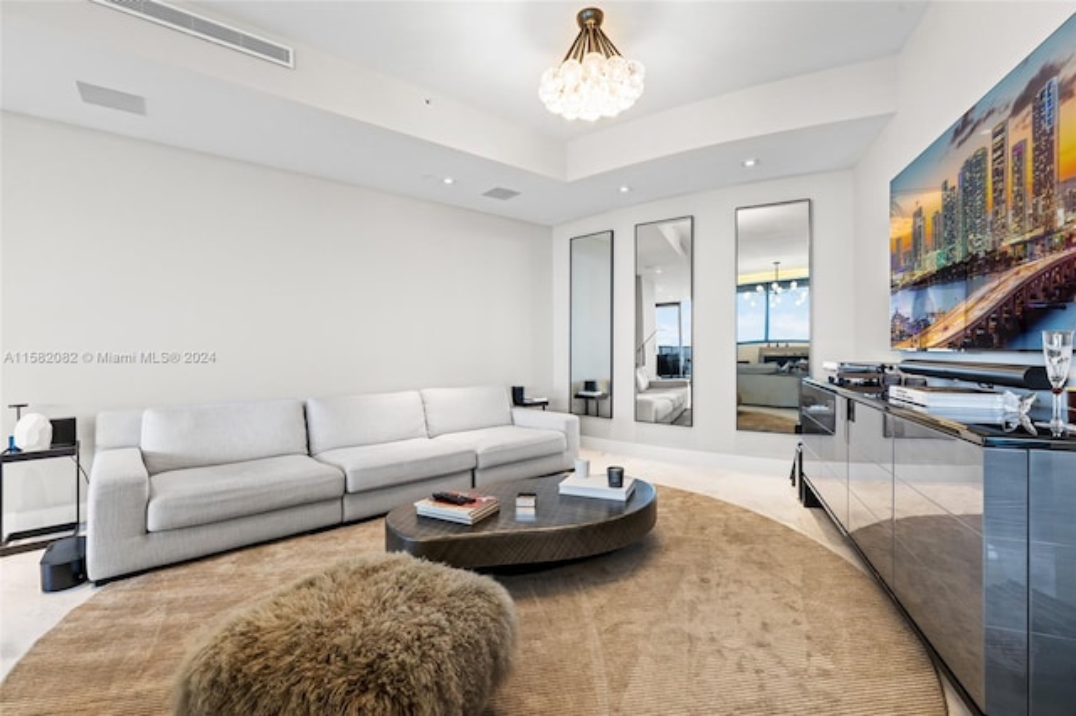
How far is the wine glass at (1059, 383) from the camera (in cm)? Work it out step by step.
Opposite edges: (1057, 330), (1061, 436)
True size ≈ 31.6 cm
Apparent size = sqrt((1061 - 1057)^2 + (436 - 330)^2) = 106 px
Focal length ≈ 520 px
Depth = focal length * true size / apparent size = 520 * 31.6 / 106 = 155.0 cm
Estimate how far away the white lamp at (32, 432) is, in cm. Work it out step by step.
Opposite edges: (32, 412), (32, 451)
True size ≈ 22.5 cm
Apparent size = 451 - 412 = 39 px
Depth = focal length * true size / apparent size = 520 * 22.5 / 39 = 300.0 cm
